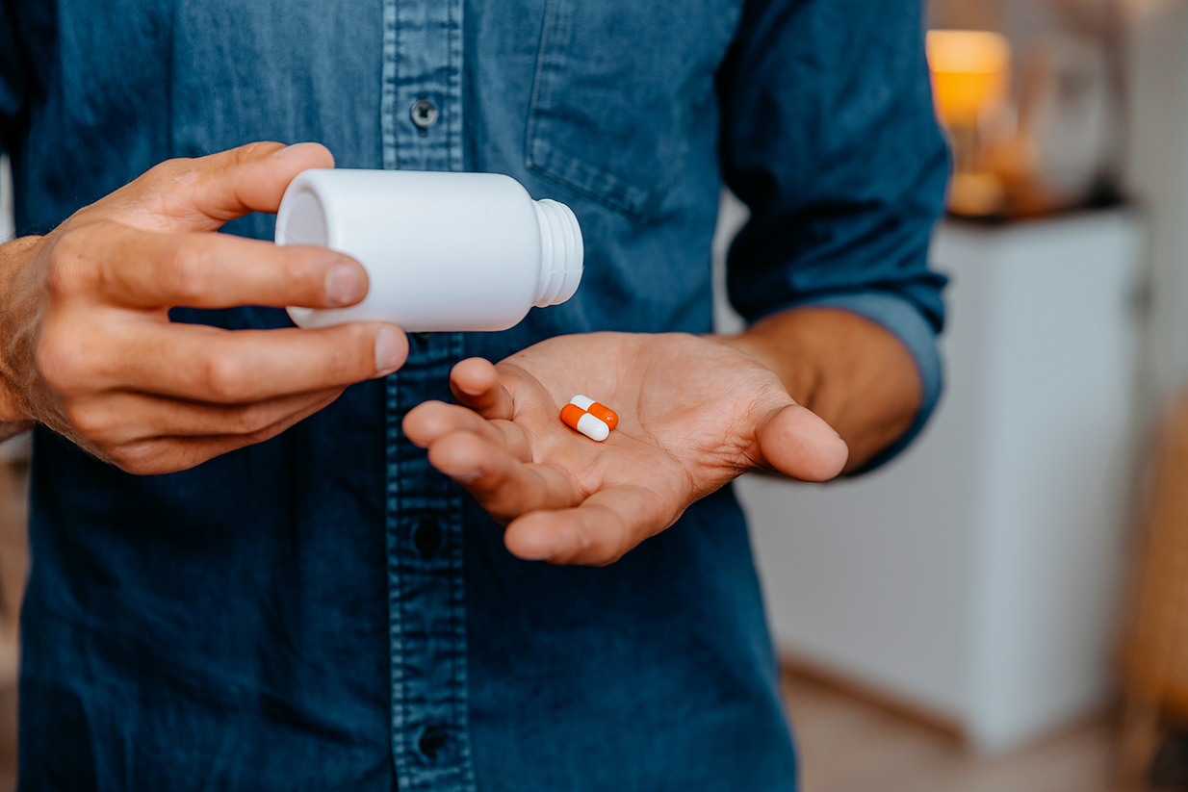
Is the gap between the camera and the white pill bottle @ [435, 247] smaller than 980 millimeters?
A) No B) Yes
B
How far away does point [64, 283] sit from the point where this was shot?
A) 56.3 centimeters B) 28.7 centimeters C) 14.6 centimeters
A
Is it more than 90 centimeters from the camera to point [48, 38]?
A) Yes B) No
B
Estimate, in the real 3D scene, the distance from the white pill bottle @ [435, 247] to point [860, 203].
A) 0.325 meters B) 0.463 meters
A
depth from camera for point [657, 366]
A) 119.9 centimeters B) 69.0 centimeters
B
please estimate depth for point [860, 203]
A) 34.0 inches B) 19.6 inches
A
